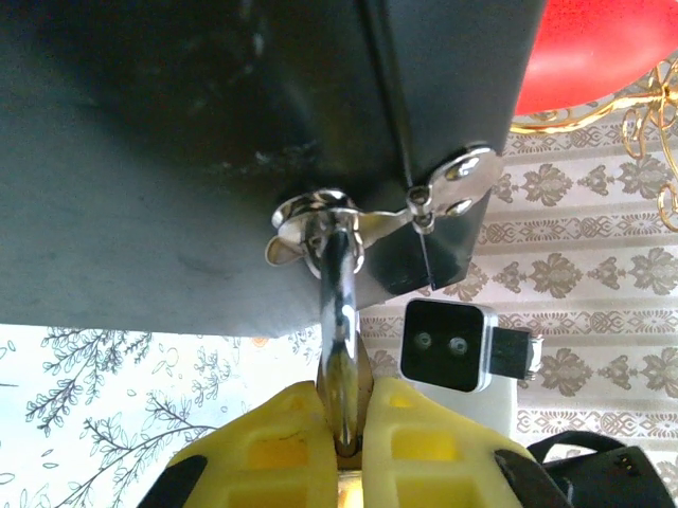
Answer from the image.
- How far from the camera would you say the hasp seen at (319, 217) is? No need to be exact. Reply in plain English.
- 3 inches from the camera.
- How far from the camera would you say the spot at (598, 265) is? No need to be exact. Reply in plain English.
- 24 inches from the camera.
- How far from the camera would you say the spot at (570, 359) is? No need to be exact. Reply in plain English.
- 24 inches from the camera.
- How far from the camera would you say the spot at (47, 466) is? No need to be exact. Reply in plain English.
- 5 inches from the camera.
